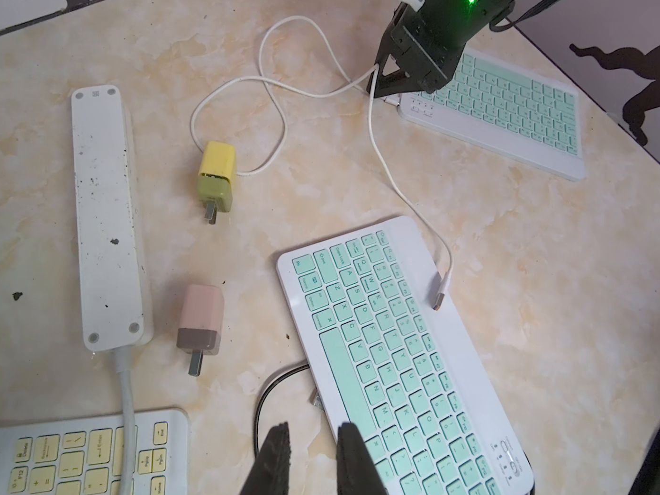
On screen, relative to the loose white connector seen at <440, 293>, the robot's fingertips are lower.
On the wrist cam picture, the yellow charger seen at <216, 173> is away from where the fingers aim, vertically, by 0.032 meters up.
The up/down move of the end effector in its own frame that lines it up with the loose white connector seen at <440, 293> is 0.074 meters down.
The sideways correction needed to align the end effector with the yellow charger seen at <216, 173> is 0.077 meters left.
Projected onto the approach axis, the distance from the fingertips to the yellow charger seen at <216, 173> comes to 0.208 meters.
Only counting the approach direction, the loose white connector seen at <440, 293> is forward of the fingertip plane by 0.200 meters.
